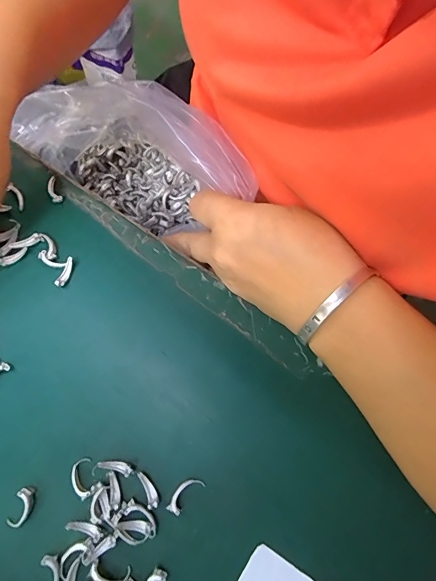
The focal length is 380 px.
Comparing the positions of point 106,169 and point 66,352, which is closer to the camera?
point 66,352

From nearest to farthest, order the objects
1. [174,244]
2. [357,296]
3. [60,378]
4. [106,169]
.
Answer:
1. [357,296]
2. [60,378]
3. [174,244]
4. [106,169]

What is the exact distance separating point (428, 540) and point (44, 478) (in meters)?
0.222

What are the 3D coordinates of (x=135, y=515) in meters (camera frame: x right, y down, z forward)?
(-0.046, 0.126, 0.212)

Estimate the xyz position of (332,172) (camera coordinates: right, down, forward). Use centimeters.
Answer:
(6.0, -6.1, 19.8)

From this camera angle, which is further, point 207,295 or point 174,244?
point 174,244

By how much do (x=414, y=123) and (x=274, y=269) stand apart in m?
0.091

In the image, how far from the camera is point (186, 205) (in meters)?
0.347

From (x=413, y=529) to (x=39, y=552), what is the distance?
210mm

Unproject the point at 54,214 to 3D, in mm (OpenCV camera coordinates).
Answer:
(-112, -52, 260)

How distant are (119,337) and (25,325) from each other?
60mm

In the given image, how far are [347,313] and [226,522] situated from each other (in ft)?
0.448

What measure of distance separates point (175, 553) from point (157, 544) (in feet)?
0.037

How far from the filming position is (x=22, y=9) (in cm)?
21.3

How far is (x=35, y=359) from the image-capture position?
0.238 meters

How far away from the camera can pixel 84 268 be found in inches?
9.94

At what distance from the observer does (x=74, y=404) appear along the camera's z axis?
230 millimetres

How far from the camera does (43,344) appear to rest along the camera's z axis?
0.240 metres

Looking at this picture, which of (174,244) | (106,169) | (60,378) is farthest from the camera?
(106,169)

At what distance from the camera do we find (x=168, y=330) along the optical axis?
24.6cm

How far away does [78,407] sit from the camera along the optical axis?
23.0 cm

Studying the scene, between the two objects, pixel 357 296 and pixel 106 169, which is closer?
pixel 357 296

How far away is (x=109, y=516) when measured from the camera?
0.692 ft
